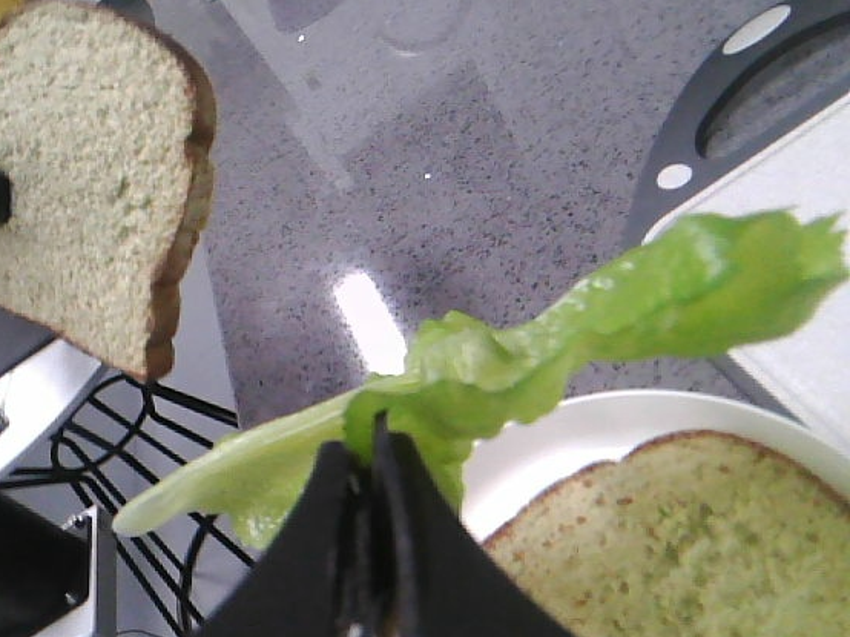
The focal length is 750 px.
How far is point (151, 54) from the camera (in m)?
0.284
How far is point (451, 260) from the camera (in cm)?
40.1
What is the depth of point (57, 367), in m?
0.860
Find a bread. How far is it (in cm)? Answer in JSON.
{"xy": [94, 111], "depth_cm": 29.2}
